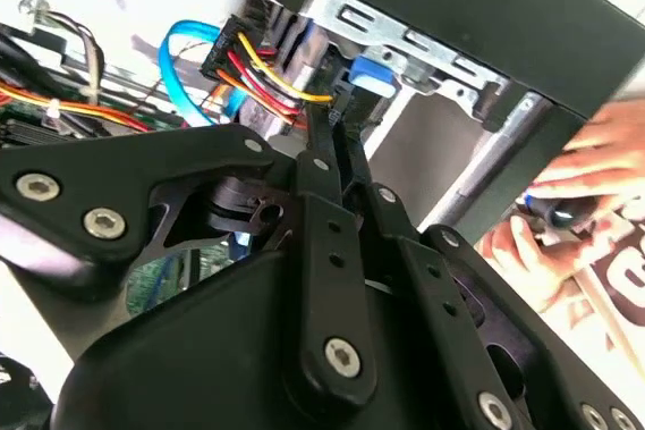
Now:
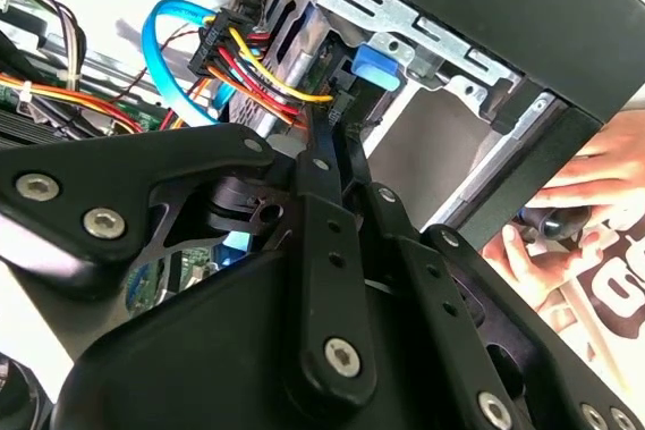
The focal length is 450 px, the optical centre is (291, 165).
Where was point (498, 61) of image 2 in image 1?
[484, 67]
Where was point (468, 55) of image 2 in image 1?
[456, 62]
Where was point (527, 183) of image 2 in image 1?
[519, 177]
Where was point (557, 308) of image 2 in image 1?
[572, 299]
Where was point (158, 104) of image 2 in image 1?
[173, 113]
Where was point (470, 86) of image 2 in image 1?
[461, 89]
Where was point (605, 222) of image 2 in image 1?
[618, 212]
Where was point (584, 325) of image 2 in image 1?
[601, 315]
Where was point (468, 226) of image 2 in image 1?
[466, 219]
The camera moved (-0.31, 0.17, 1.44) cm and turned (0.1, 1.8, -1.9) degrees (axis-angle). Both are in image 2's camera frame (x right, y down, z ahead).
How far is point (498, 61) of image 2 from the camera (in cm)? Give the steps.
In image 1: (484, 67)
Lens distortion: small
Corrected for the turn = (484, 67) rotated by (-0.1, -1.8, 1.9) degrees = (470, 75)
Shift in x = 470 − 498 = -28 px
Pixels from centre = 470 − 291 = 179 px
Depth = (focal length × move right − pixels from centre × move ahead) ÷ shift = (450 × (-0.31) − 179 × 1.44) ÷ (-28) = (-139.5 − 257.76) ÷ (-28) = -397.26 ÷ (-28) = 14.2 cm
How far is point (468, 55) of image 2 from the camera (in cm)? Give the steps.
In image 1: (456, 62)
Lens distortion: small
Corrected for the turn = (456, 62) rotated by (-0.1, -1.8, 1.9) degrees = (443, 69)
Shift in x = 443 − 468 = -25 px
Pixels from centre = 443 − 291 = 152 px
Depth = (focal length × move right − pixels from centre × move ahead) ÷ shift = (450 × (-0.31) − 152 × 1.44) ÷ (-25) = (-139.5 − 218.88) ÷ (-25) = -358.38 ÷ (-25) = 14.3 cm
